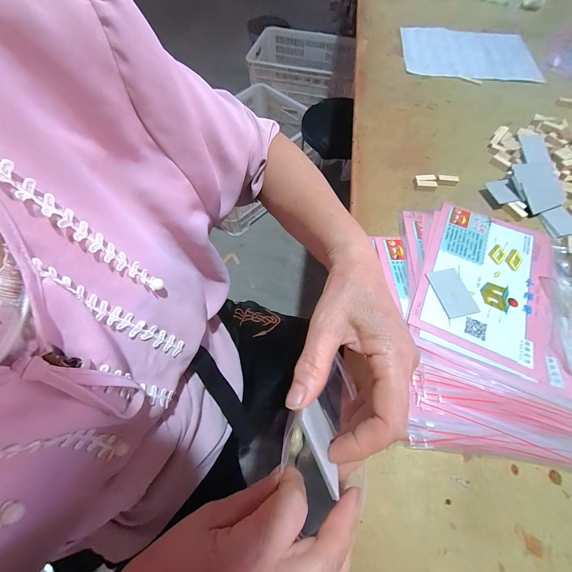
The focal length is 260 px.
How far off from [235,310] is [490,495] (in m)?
0.366

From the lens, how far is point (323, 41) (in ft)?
5.312

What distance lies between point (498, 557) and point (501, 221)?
14.77 inches

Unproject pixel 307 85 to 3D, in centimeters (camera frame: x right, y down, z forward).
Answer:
(12.2, -116.3, 149.4)

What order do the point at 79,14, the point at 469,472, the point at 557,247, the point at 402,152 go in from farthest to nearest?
the point at 402,152 > the point at 557,247 > the point at 469,472 > the point at 79,14

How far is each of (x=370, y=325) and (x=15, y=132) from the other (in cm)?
22.9

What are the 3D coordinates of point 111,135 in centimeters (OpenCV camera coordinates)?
(-12.6, -10.8, 18.6)

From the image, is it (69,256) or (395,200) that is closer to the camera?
(69,256)

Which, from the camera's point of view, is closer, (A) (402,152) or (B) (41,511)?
(B) (41,511)

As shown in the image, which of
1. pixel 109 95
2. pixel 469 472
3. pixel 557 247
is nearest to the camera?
pixel 109 95

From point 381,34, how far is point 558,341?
758 mm

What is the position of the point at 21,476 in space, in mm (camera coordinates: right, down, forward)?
(-164, 118, 162)

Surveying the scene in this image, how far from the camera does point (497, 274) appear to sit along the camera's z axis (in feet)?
1.060

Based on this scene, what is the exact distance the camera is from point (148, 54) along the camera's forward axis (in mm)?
171

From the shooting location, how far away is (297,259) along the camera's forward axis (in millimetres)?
1242

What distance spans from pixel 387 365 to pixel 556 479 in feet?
0.773

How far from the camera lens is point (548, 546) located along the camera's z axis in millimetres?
212

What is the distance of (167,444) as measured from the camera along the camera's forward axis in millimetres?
275

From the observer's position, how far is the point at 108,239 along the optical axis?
0.187 metres

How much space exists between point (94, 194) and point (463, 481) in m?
0.382

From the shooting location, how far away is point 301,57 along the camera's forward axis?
170.2cm

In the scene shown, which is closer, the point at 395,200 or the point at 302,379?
the point at 302,379

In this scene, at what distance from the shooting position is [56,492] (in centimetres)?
18.1
